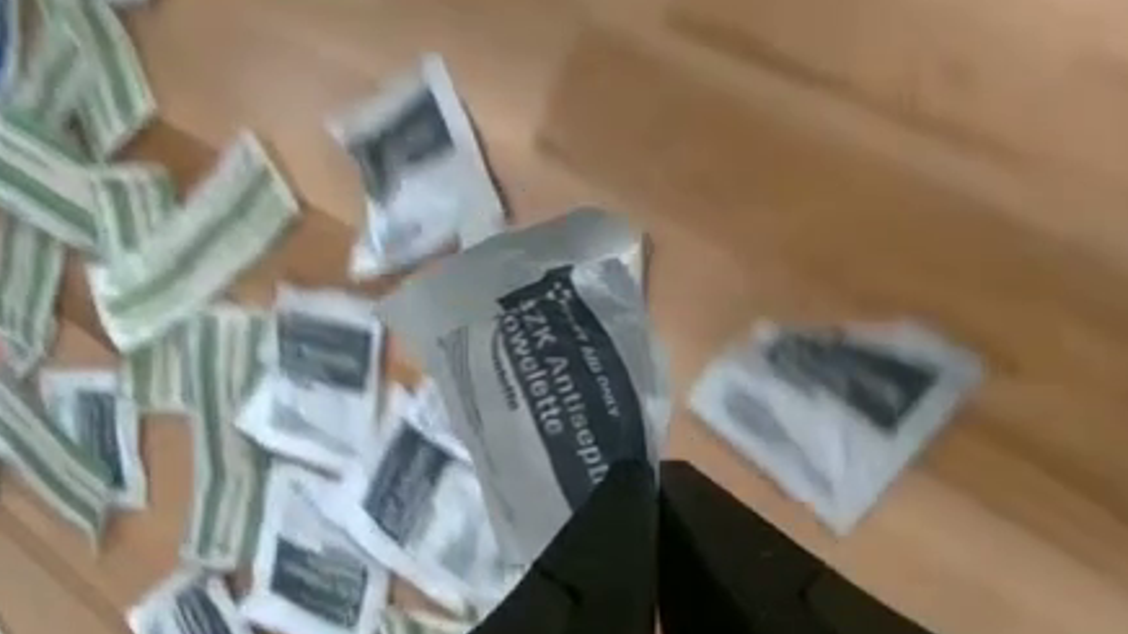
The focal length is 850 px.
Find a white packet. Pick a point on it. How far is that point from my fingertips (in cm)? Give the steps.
Where the fingertips would meet: at (666, 494), depth ≈ 10.9 cm
White packet: at (829, 402), depth ≈ 20.1 cm
Forward = object depth - fingertip depth = 20.1 - 10.9 = 9.2 cm
Right of the fingertips ≈ 4.8 cm
Down from the fingertips ≈ -0.6 cm
Total distance = sqrt(forward^2 + right^2 + down^2) = sqrt(9.2^2 + 4.8^2 + (-0.6)^2) = 10.4 cm
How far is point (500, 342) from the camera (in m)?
0.107
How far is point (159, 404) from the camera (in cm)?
29.4
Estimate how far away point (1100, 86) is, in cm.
17.6
